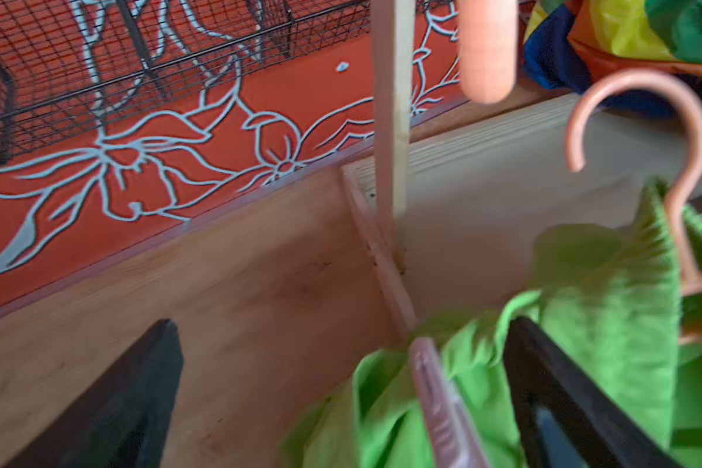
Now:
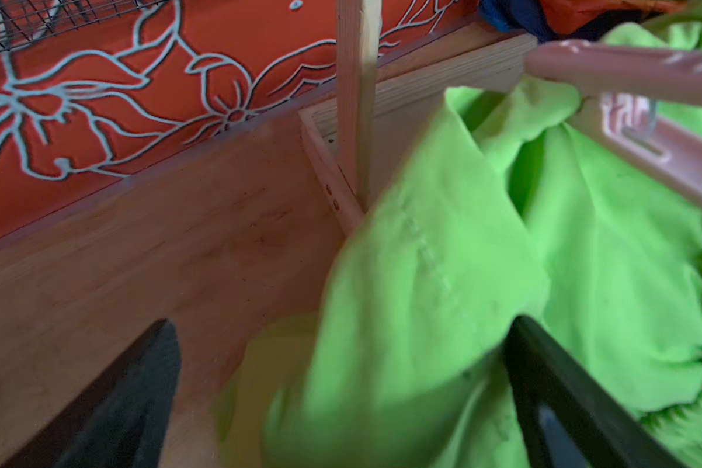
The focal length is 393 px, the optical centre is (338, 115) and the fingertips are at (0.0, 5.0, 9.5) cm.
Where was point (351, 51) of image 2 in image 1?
[386, 125]
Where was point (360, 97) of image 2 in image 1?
[394, 165]
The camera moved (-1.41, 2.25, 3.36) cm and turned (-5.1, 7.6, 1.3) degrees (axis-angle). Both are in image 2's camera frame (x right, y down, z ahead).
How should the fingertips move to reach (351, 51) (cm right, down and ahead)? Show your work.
Same point in image 1: (386, 125)
Lens distortion: small, but non-square pixels can throw off triangulation
Depth ≈ 30.6 cm
Right of the camera ≈ 1.0 cm
Down from the camera ≈ -4.6 cm
From the fingertips = (right, down, depth) − fingertips = (1.0, -4.6, 30.6) − (0.0, 5.0, 9.5) = (1.0, -9.6, 21.1) cm
Would closing now pinch that exact spot? no
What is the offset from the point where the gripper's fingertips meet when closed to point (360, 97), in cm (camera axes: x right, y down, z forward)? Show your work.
Same point in image 1: (394, 165)
Lens distortion: small, but non-square pixels can throw off triangulation
Depth ≈ 32.5 cm
Right of the camera ≈ 1.8 cm
Down from the camera ≈ -1.3 cm
From the fingertips = (right, down, depth) − fingertips = (1.8, -1.3, 32.5) − (0.0, 5.0, 9.5) = (1.8, -6.3, 23.0) cm
Would closing now pinch that exact spot? no
